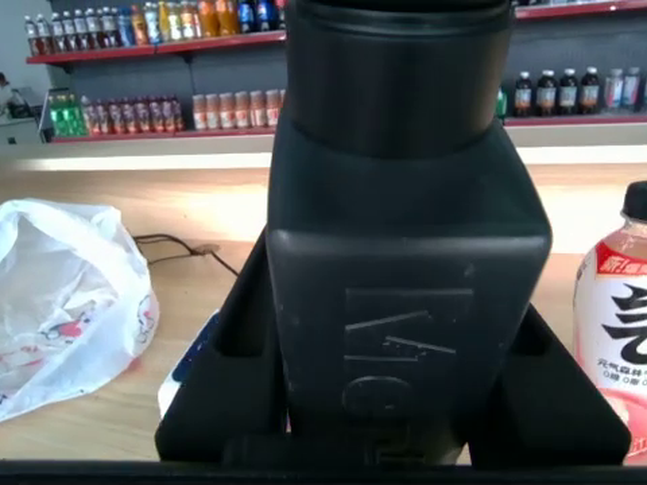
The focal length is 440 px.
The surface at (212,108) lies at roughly 211 cm from the camera.
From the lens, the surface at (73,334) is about 53 cm away.
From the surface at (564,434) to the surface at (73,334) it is 58 cm.
